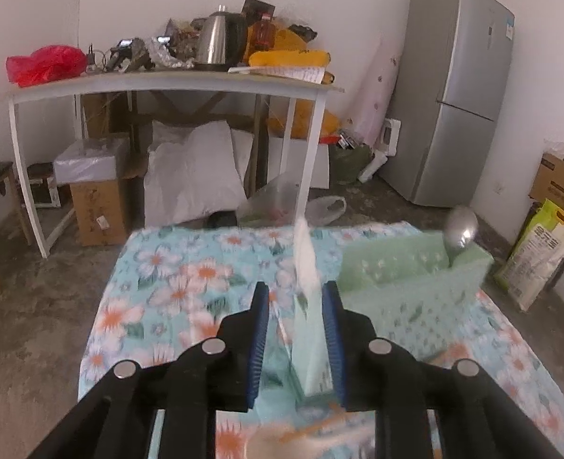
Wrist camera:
1. Any idea how far the surface at (73,209) is from the surface at (395,154)? Use a full sentence.
Going straight from the surface at (73,209) to the surface at (395,154) covers 209.6 cm.
2. Which is nearer to the camera, would you say: the surface at (73,246) or the surface at (244,287)? Use a full sentence.
In this photo, of the surface at (73,246) and the surface at (244,287), the one closer to the camera is the surface at (244,287).
3. Estimate the camera's range to the surface at (433,360). Use a full sentence.
Seen from the camera, the surface at (433,360) lies at a depth of 27.1 cm.
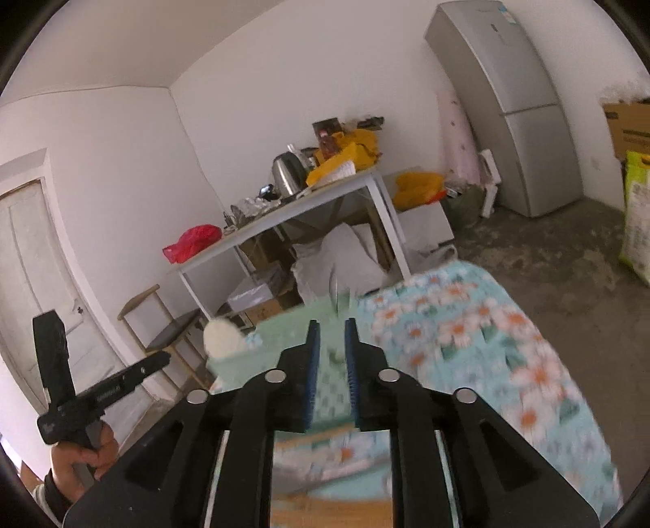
4. Any idea how far the surface at (135,210) is from the surface at (473,256)? Use a full sentence.
Going straight from the surface at (135,210) to the surface at (473,256) covers 236.9 cm.
5. Which is nearer to the camera, would you say: the surface at (245,61) or the surface at (153,405)? Use a full sentence.
In this photo, of the surface at (245,61) and the surface at (153,405), the one closer to the camera is the surface at (153,405).
6. Estimate the camera's range to the surface at (211,287). Use a full sentence.
Seen from the camera, the surface at (211,287) lies at a depth of 197.2 cm.
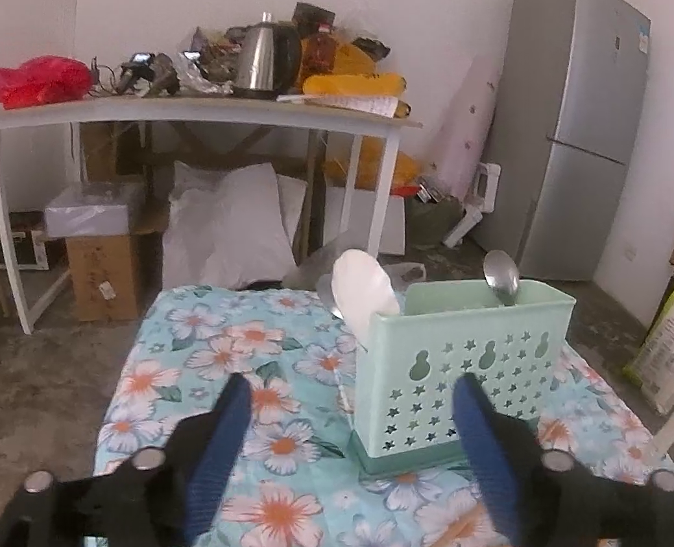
7. Any idea how far the surface at (457,149) is from the surface at (565,104)? Use a full sentence.
Going straight from the surface at (457,149) to the surface at (565,104) covers 66.9 cm.
8. Which is nearer to the camera, would you say: the surface at (314,444) or the surface at (642,328)? Use a full sentence.
In this photo, of the surface at (314,444) and the surface at (642,328), the one closer to the camera is the surface at (314,444).
9. Estimate the camera's range to the surface at (644,314). Use a full sentence.
Seen from the camera, the surface at (644,314) lies at a depth of 164.4 cm.
